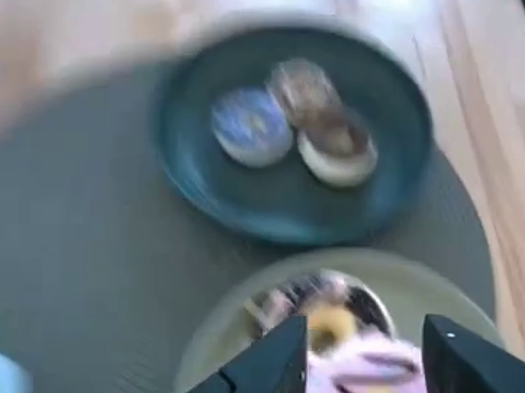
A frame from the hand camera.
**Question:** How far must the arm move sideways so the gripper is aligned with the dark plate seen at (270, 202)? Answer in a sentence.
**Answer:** I'd say 4.6cm to the left.

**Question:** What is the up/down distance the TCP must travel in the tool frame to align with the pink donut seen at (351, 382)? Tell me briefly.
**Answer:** Approximately 6.7cm down.

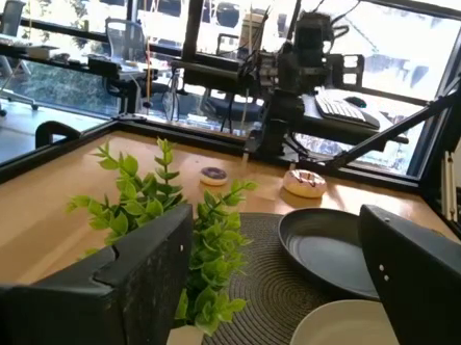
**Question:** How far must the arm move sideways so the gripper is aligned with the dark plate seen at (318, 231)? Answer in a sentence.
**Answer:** I'd say 9.1cm to the right.

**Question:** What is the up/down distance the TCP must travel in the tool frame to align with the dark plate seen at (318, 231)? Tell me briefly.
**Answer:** Approximately 20.9cm down.

